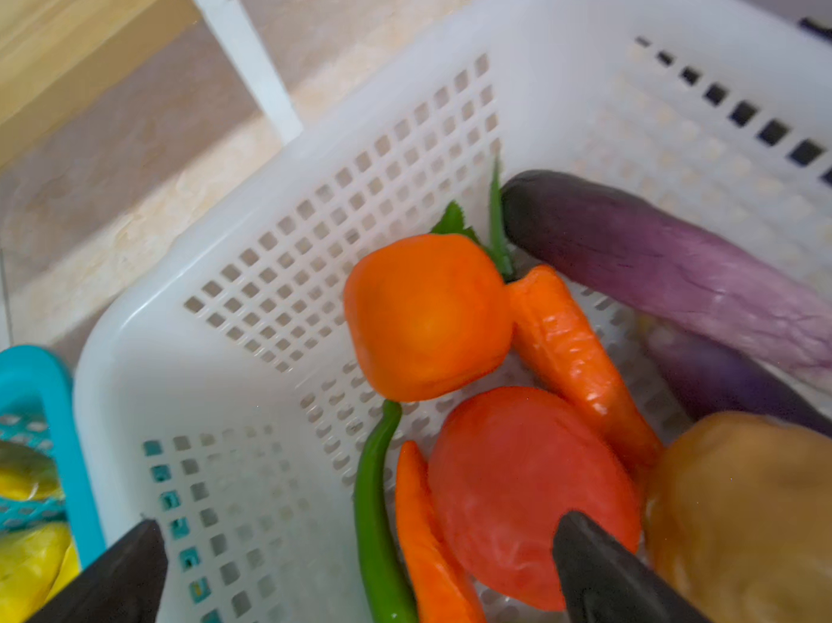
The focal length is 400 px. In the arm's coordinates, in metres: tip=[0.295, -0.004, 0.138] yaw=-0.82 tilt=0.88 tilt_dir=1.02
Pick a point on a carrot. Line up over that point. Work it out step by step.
Carrot: at (572, 351)
Going straight down, the gripper lands at: (421, 504)
Offset right in the image: about 0.071 m
Offset up in the image: about 0.058 m
Image right, in the arm's axes = (cos(yaw), sin(yaw)) = (cos(-0.82), sin(-0.82)) = (0.682, -0.731)
Image up, in the arm's axes = (-sin(yaw), cos(yaw)) = (0.731, 0.682)
Move = offset right * image right + offset up * image up = 0.071 * (0.682, -0.731) + 0.058 * (0.731, 0.682) = (0.091, -0.012) m
Target = tip + move = (0.295, -0.004) + (0.091, -0.012) = (0.386, -0.016) m
Distance to move = sqrt(0.091^2 + (-0.012)^2) = 0.092 m
Lined up to begin with (within 0.02 m)? 0.092 >= 0.02, so no
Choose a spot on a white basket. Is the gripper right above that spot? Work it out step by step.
White basket: at (423, 91)
Going straight down, the gripper lands at: (421, 504)
Offset right in the image: about 0.022 m
Offset up in the image: about 0.148 m
Image right, in the arm's axes = (cos(yaw), sin(yaw)) = (cos(-0.82), sin(-0.82)) = (0.682, -0.731)
Image up, in the arm's axes = (-sin(yaw), cos(yaw)) = (0.731, 0.682)
Move = offset right * image right + offset up * image up = 0.022 * (0.682, -0.731) + 0.148 * (0.731, 0.682) = (0.123, 0.085) m
Target = tip + move = (0.295, -0.004) + (0.123, 0.085) = (0.418, 0.081) m
Distance to move = sqrt(0.123^2 + 0.085^2) = 0.150 m
Lined up (within 0.02 m)? 0.150 >= 0.02, so no
